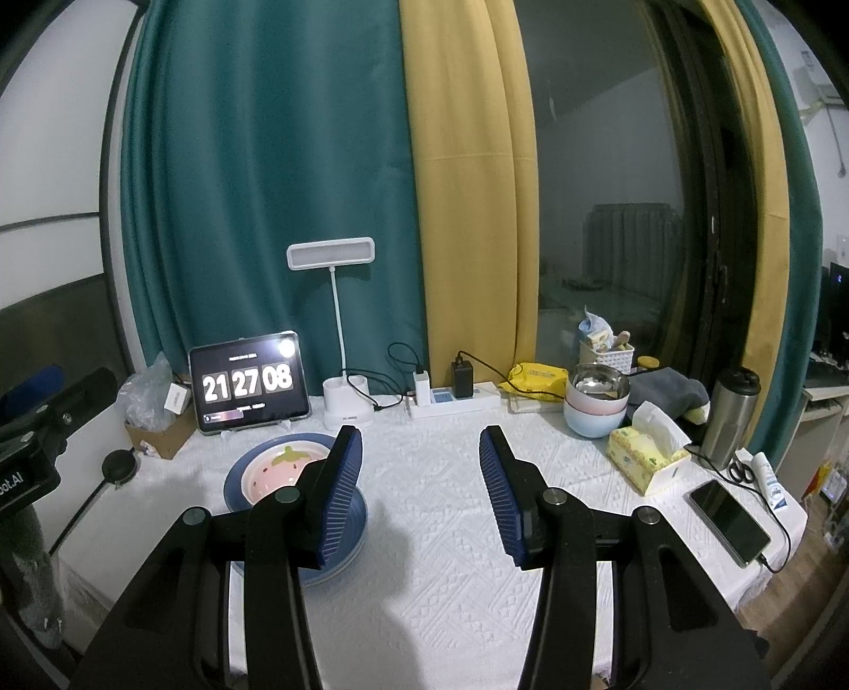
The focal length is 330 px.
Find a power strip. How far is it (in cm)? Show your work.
Position in the image: (484, 398)
Edge pixels: (407, 406), (500, 393)
Size in the image = √((500 - 407)² + (406 - 393)²) = 94 px
Real size ≈ 19.1 cm
Depth = focal length · real size / size in the image = 330 · 19.1 / 94 = 67.1 cm
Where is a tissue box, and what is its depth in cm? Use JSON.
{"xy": [632, 451], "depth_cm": 38.8}
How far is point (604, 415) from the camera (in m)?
0.459
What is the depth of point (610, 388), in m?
0.502
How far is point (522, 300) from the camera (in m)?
0.621
